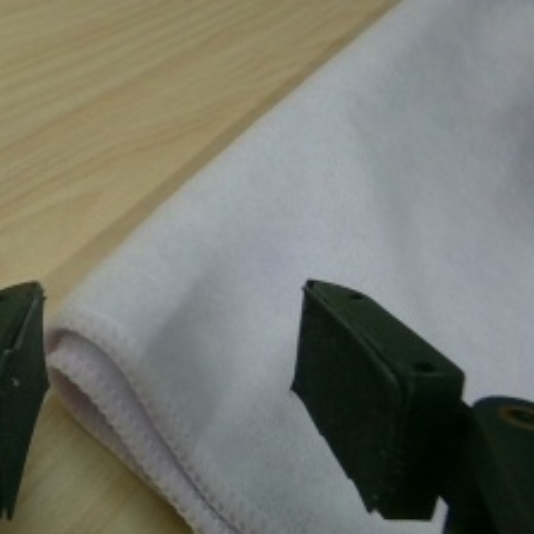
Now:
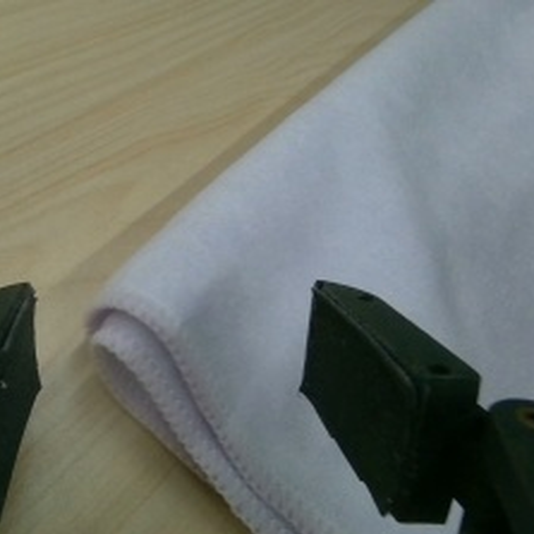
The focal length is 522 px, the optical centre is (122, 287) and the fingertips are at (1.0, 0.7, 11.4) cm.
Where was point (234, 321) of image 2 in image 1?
[193, 337]
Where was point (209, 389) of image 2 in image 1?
[166, 409]
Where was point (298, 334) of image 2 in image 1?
[264, 345]
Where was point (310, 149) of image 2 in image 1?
[277, 153]
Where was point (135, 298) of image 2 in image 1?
[87, 318]
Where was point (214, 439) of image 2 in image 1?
[173, 460]
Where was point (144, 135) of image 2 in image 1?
[110, 144]
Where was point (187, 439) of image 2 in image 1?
[146, 461]
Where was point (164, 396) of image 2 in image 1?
[120, 417]
